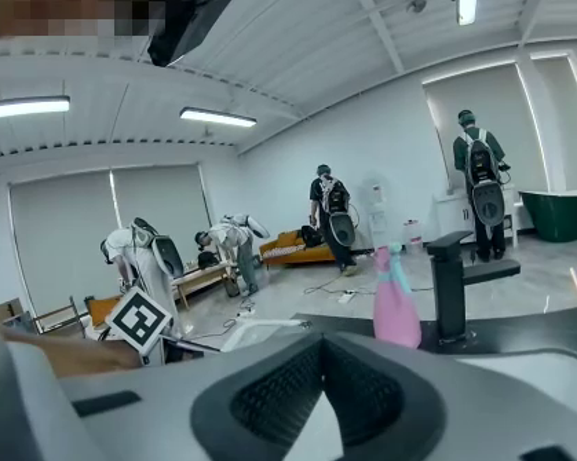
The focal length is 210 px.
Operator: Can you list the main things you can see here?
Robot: I can see four people wearing backpack-like gear, an orange sofa, a wooden bench or table, a pink bottle, a black-and-white square marker, window blinds, ceiling lights and parts of the gripper.
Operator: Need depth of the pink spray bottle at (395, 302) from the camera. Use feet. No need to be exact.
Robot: 1 foot
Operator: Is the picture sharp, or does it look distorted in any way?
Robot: It is a bit soft, and the wide-angle lens visibly bends the room's lines, with a pixelated patch in the top left corner.
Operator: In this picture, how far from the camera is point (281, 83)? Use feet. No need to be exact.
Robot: 8 feet
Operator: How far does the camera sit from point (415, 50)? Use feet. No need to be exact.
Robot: 6 feet
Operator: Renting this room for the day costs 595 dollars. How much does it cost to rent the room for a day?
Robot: Renting the room for the day costs 595 dollars.
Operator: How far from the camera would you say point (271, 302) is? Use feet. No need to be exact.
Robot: 8 feet
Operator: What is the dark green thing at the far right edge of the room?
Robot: It looks like a dark green bathtub with a pale rim.
